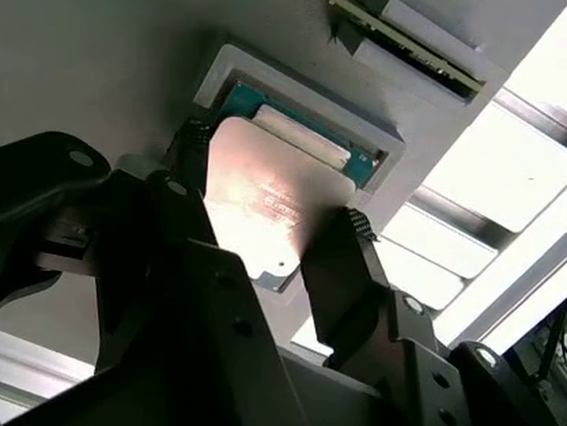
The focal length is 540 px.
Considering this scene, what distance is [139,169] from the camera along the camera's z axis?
0.12 meters

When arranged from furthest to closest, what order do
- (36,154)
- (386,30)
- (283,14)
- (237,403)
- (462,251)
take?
1. (462,251)
2. (283,14)
3. (386,30)
4. (36,154)
5. (237,403)

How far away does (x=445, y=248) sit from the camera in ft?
0.64

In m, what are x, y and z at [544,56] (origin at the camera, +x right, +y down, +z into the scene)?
(0.074, -0.044, 0.162)

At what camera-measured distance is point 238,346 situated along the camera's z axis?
0.08 metres

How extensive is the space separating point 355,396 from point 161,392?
33 millimetres

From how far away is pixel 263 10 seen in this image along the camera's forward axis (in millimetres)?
141

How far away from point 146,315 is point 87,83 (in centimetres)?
8.3

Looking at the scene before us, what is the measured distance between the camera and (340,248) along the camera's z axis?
0.14m

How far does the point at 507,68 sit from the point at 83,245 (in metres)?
0.12

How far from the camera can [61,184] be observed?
9.4 cm

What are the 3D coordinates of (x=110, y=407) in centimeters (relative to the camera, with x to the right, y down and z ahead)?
(-2.2, 2.5, 6.5)

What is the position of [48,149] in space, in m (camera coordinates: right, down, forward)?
(-0.045, -0.012, 0.101)

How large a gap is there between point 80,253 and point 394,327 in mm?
66

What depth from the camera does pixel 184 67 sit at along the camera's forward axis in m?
0.15

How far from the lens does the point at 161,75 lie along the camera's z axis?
0.15m

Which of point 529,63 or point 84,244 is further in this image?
point 529,63

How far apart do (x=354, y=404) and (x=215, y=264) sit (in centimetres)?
3.2

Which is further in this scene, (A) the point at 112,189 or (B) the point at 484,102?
(B) the point at 484,102

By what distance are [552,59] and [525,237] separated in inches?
2.44

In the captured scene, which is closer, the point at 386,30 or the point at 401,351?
the point at 401,351

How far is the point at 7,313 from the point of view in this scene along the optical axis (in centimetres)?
18.7

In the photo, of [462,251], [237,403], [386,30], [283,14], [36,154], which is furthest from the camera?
[462,251]
